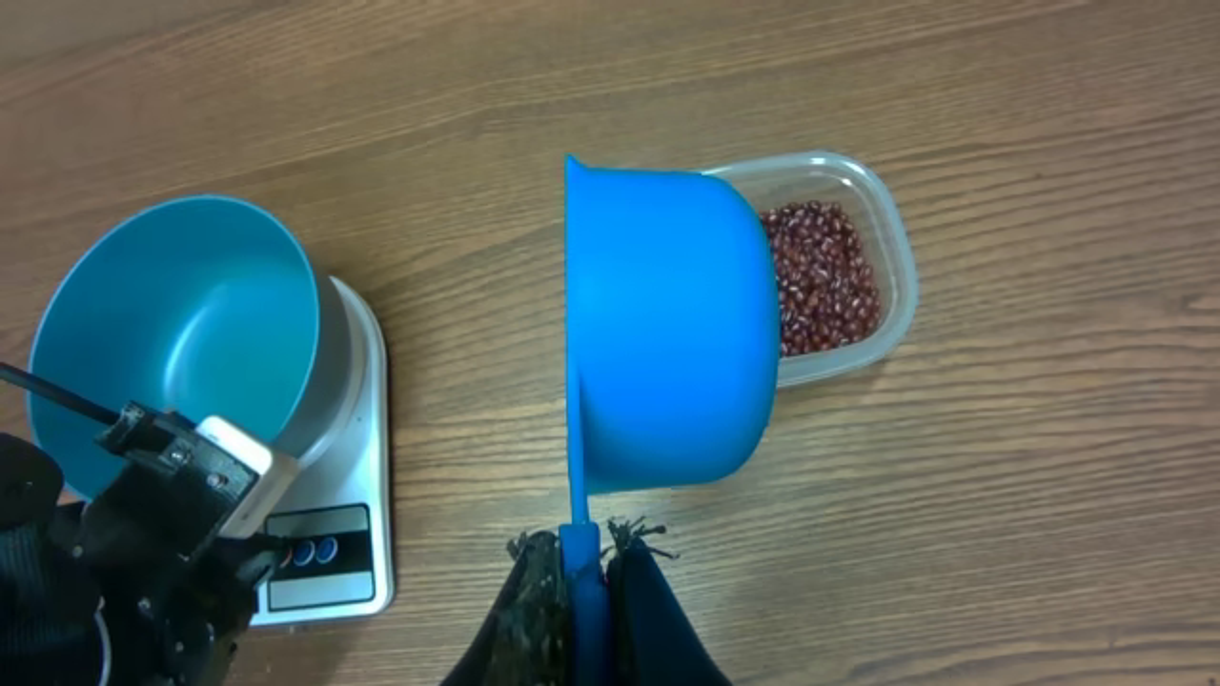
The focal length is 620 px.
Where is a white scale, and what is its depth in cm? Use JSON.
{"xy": [332, 515], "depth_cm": 36.3}
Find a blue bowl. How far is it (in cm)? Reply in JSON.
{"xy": [187, 326], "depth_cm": 38.5}
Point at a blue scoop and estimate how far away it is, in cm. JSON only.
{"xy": [671, 273], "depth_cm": 10.1}
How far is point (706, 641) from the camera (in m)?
0.335
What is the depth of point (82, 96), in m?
0.512
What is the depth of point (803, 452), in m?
0.353
